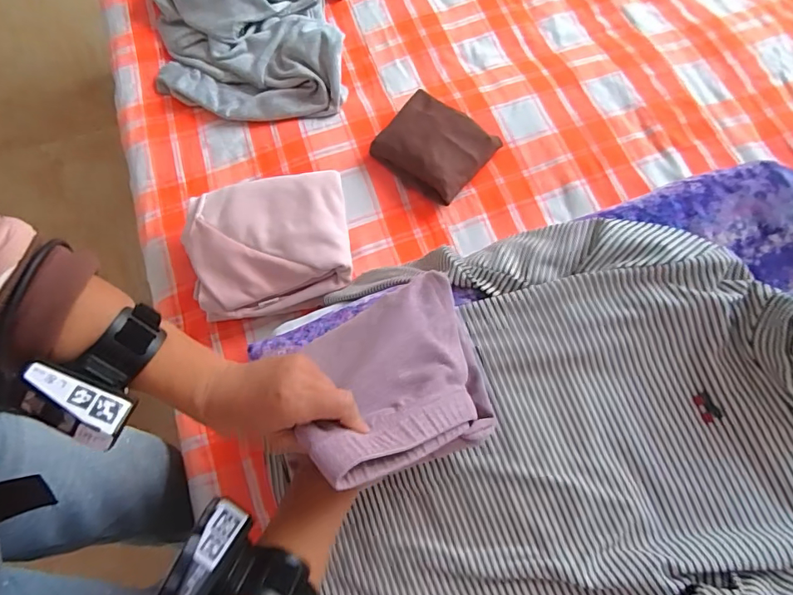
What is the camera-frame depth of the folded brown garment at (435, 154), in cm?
80.3
